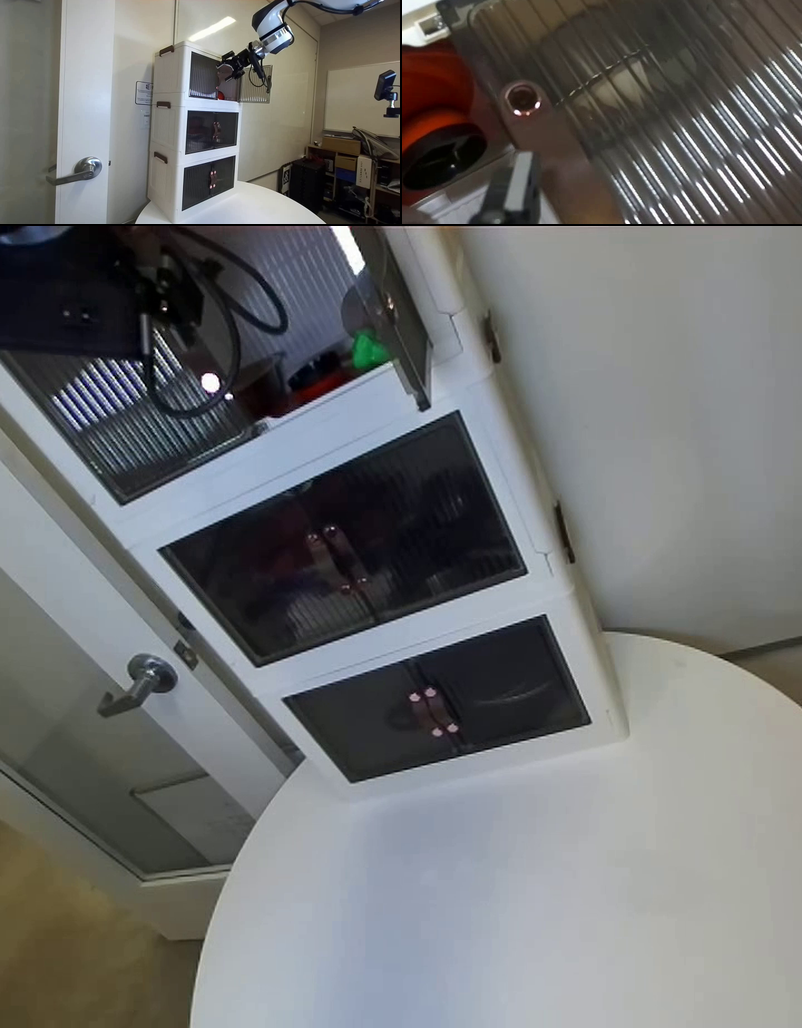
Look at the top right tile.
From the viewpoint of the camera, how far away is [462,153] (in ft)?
1.284

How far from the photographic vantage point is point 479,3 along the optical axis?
23.7 centimetres

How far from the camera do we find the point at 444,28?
23.5cm

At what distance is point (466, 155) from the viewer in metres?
0.396

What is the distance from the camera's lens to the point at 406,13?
0.223 m

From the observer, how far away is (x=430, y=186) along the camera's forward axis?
0.389 metres

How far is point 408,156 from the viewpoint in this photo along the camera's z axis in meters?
0.351

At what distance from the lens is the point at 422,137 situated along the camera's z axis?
351 millimetres

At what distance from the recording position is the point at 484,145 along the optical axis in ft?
1.302
